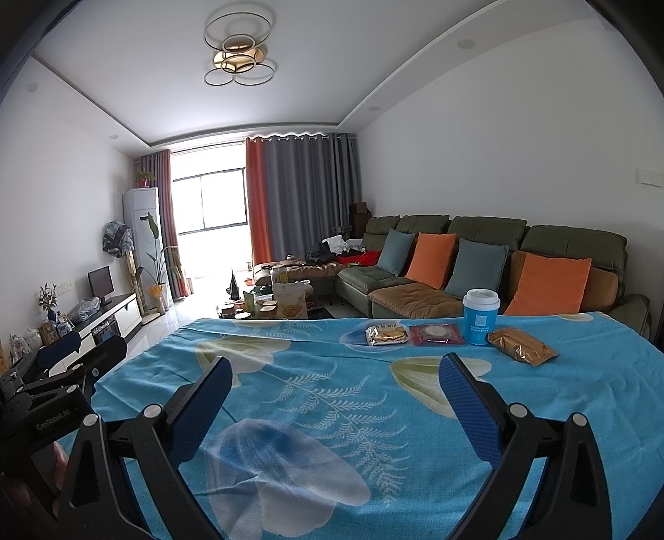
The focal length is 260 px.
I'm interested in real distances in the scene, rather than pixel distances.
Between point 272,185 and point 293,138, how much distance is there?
829mm

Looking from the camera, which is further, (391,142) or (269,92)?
(391,142)

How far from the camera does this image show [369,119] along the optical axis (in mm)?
2959

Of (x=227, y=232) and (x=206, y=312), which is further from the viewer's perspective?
(x=227, y=232)

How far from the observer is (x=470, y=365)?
28.2cm

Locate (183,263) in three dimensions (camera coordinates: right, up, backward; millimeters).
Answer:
(-2244, 355, -3306)

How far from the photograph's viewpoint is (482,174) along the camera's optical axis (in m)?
1.592

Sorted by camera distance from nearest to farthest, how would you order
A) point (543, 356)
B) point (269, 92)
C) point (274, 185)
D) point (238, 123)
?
1. point (543, 356)
2. point (269, 92)
3. point (238, 123)
4. point (274, 185)

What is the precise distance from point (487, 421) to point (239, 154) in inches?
165.21

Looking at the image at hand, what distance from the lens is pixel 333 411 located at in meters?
0.238

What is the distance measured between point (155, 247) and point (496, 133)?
3811 millimetres

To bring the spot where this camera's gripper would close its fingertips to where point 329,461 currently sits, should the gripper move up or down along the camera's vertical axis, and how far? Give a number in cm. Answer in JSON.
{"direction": "down", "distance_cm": 10.7}

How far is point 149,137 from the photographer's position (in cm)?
225.9

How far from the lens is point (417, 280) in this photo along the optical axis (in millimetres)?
1863

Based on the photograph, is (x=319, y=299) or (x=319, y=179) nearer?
(x=319, y=299)

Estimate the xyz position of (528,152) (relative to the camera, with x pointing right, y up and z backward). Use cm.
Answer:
(127.3, 88.5, -112.5)

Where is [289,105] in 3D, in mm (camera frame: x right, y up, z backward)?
(-542, 2182, -2448)

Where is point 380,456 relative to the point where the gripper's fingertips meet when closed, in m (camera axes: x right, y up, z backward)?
(0.037, -0.103, -0.047)

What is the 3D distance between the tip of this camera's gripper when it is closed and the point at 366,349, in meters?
0.233

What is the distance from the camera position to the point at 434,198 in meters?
2.221

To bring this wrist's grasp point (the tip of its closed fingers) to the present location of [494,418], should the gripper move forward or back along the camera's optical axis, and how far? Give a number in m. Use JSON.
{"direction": "back", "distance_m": 0.070}

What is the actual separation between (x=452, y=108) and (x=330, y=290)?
2109 millimetres

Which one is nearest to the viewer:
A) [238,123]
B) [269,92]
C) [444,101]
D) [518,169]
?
[518,169]

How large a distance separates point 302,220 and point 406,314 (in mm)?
2710

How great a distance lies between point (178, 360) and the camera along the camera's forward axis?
0.334 metres

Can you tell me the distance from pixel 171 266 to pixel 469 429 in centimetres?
382.6

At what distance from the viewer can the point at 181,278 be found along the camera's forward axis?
3.214 metres
